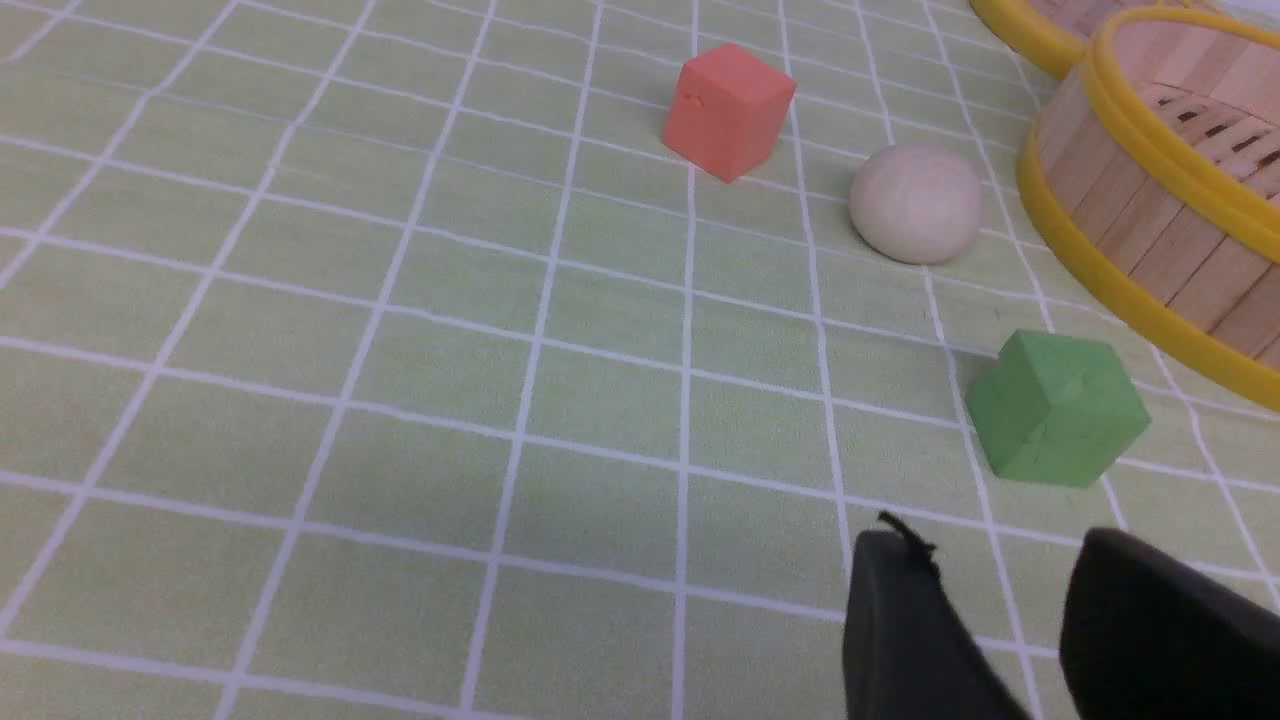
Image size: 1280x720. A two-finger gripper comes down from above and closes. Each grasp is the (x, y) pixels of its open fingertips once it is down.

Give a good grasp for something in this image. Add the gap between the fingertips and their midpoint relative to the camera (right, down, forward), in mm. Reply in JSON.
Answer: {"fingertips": [[814, 183], [1003, 248]], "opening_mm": 81, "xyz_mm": [106, -63, 365]}

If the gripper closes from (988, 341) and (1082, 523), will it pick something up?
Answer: Yes

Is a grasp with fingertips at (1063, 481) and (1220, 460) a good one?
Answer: No

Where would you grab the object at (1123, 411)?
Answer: [[972, 354], [1111, 505]]

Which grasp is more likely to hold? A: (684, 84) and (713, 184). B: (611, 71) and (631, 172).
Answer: A

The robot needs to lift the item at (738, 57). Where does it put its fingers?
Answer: [[666, 100], [777, 168]]

